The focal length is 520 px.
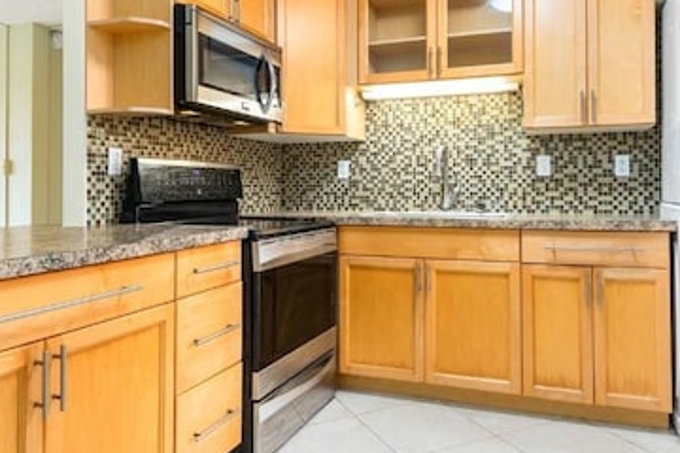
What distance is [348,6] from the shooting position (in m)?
2.86

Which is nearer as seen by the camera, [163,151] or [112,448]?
[112,448]

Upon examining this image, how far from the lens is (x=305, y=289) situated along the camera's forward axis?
2318 millimetres

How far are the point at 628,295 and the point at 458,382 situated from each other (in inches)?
33.0

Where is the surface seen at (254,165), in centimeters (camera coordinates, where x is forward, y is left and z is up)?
(311, 50, 38)

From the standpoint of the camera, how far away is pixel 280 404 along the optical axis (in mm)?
2135

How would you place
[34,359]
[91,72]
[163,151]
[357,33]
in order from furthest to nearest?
[357,33]
[163,151]
[91,72]
[34,359]

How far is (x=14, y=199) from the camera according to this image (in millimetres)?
4772

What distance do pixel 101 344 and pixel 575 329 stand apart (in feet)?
6.07

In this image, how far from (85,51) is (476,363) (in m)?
2.08

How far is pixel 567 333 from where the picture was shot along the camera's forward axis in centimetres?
227

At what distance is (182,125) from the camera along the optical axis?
8.16ft

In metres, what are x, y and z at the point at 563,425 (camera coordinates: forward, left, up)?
(2.29, -0.97, -0.85)

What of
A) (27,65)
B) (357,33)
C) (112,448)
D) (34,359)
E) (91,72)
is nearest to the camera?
(34,359)

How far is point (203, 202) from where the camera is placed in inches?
99.0

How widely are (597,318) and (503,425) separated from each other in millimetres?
615

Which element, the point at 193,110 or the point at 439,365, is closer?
the point at 193,110

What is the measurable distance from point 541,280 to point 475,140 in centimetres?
95

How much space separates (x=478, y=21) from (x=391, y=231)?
49.5 inches

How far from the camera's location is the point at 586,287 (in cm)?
222

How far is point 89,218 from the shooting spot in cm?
203

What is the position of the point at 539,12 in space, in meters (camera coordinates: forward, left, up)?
(2.46, -0.99, 1.07)

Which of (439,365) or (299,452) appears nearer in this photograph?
(299,452)
